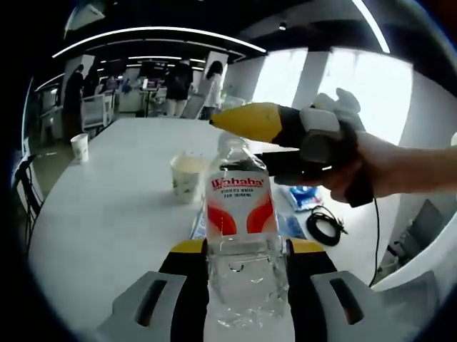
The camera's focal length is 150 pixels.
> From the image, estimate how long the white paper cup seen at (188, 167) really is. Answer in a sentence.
The longest visible dimension of the white paper cup seen at (188, 167) is 9.5 centimeters.
